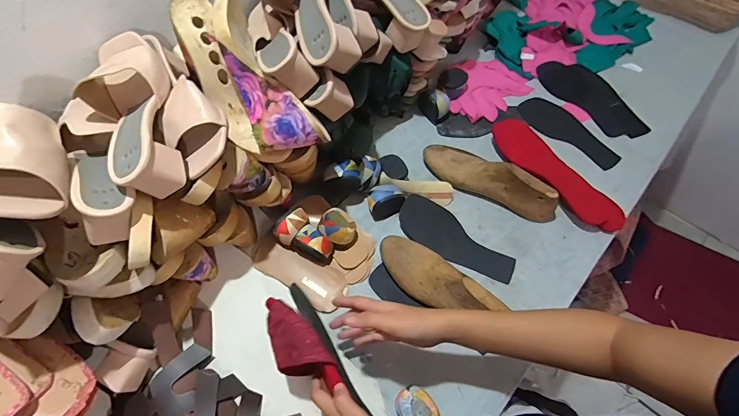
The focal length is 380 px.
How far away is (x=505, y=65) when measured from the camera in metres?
0.82

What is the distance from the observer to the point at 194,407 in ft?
1.65

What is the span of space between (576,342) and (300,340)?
0.31 m

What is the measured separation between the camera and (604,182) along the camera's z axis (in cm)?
69.9

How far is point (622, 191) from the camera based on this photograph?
708mm

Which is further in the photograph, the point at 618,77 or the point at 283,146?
the point at 618,77

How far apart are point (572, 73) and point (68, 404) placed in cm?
101.0

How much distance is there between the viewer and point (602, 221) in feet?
2.06

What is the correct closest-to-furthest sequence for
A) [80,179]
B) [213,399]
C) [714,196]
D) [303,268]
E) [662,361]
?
[662,361]
[80,179]
[213,399]
[303,268]
[714,196]

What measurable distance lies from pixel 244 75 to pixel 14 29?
9.88 inches

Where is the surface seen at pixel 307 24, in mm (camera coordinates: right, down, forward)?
(-82, -246, 504)

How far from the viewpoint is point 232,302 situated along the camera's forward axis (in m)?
0.60

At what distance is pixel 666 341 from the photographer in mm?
323

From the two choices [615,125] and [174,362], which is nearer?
[174,362]

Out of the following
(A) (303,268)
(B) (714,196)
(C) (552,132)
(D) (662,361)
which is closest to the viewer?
(D) (662,361)

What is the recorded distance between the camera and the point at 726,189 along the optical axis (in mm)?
1361

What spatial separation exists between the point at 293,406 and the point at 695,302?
1.50 metres

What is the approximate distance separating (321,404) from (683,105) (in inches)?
34.28

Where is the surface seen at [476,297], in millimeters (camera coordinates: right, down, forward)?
(149, 125, 525)

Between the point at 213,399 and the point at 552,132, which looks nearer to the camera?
the point at 213,399

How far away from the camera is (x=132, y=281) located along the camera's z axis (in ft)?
1.51

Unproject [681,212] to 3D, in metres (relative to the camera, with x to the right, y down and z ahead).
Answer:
(1.246, 0.019, 1.507)

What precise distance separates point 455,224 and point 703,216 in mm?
1402
